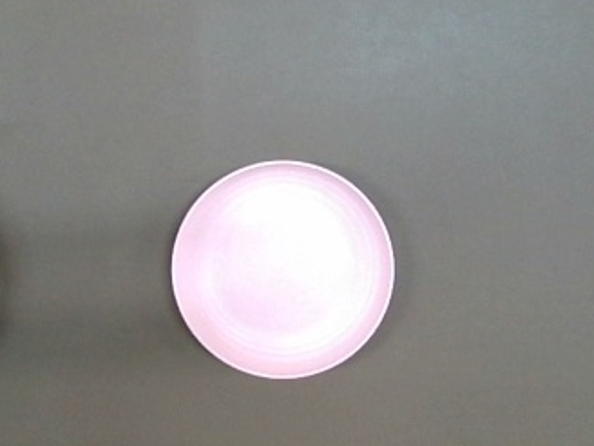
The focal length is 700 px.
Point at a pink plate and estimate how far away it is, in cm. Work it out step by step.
Position in the image: (283, 258)
Endpoints: (172, 270), (392, 270)
Span in pixels = 392 - 172 = 220 px
Physical span ≈ 19.4 cm
Depth = focal length * physical span / span in pixels = 700 * 19.4 / 220 = 61.7 cm
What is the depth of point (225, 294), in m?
0.635
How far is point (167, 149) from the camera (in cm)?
62.9
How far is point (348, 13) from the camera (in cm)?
61.0
